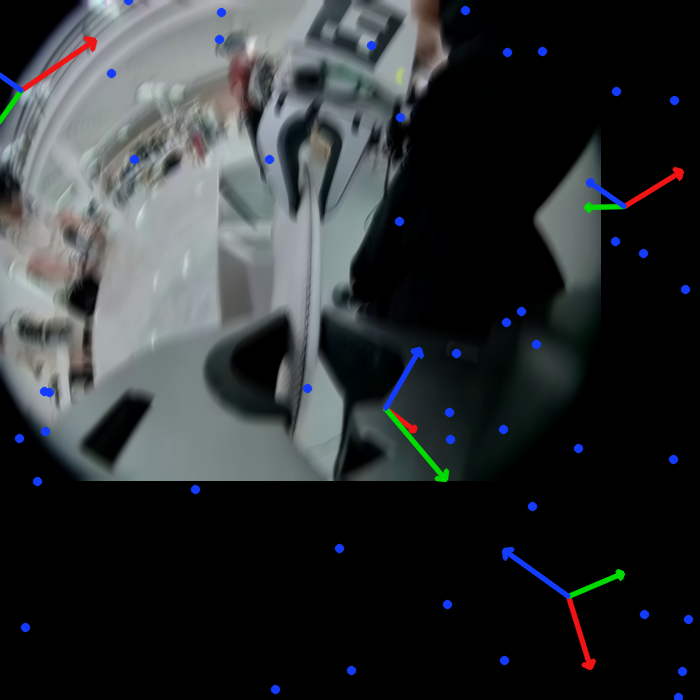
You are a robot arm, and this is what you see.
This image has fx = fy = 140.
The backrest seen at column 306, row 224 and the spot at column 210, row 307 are 9 inches apart.
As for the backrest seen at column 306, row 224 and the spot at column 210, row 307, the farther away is the spot at column 210, row 307.
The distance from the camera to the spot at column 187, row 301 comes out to 9 inches.
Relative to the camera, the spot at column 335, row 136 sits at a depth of 4 inches.
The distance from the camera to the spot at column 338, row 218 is 51 inches.
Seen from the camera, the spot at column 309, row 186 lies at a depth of 6 inches.
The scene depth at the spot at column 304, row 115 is 4 inches.
